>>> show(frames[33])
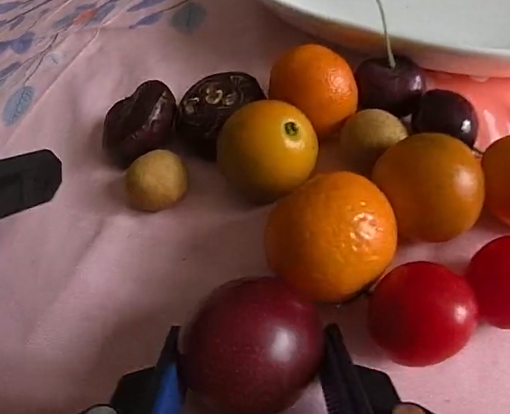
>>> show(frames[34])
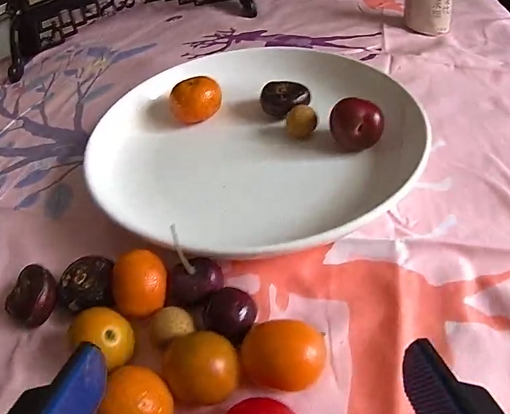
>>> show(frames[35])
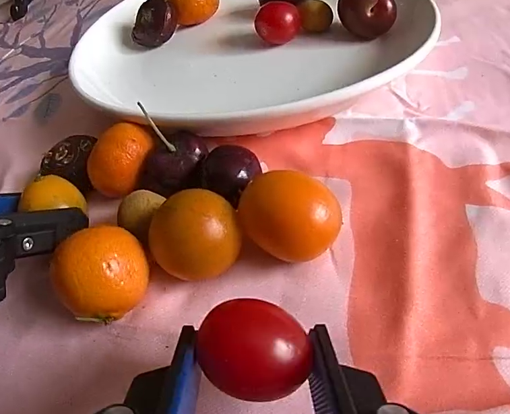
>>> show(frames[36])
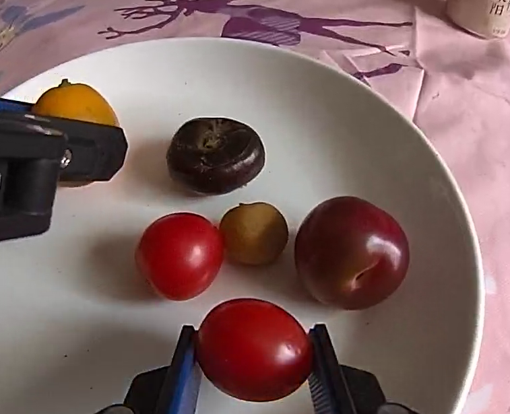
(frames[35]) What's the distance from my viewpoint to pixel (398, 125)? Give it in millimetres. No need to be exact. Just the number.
209
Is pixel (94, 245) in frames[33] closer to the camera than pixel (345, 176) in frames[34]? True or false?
true
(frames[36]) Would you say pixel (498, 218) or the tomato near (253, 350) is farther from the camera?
pixel (498, 218)
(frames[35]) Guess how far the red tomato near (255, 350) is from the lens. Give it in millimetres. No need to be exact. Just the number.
100
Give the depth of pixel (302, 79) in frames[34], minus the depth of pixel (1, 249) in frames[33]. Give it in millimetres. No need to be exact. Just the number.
203
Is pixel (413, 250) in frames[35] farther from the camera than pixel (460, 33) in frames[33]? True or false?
false
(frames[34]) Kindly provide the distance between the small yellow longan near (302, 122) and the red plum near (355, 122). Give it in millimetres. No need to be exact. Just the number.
44
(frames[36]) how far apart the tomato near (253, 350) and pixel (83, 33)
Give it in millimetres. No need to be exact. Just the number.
294
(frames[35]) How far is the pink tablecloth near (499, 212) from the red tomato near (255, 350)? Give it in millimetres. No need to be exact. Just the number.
133
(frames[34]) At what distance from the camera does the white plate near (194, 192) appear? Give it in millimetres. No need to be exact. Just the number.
289
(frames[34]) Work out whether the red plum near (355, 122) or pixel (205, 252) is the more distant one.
red plum near (355, 122)
